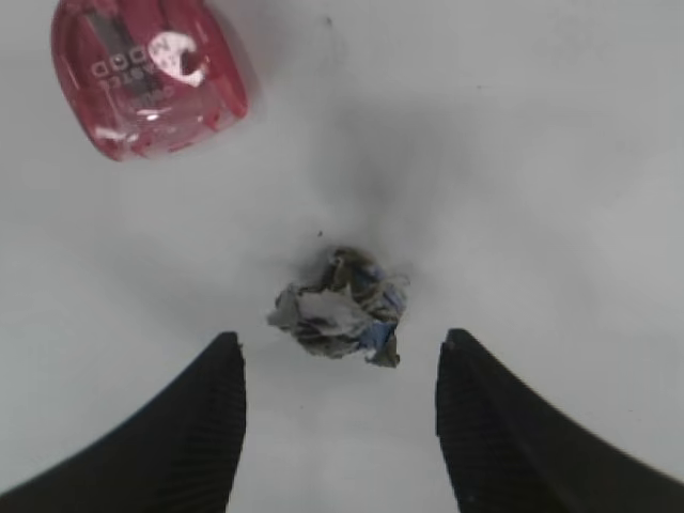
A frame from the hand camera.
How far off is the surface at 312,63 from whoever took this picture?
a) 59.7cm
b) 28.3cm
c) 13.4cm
c
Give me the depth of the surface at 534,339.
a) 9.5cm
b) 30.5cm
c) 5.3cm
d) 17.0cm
d
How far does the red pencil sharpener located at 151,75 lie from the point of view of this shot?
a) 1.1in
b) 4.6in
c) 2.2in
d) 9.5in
b
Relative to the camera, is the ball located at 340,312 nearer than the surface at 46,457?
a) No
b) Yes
b
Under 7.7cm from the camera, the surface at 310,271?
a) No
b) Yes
a
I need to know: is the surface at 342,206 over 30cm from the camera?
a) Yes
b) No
b
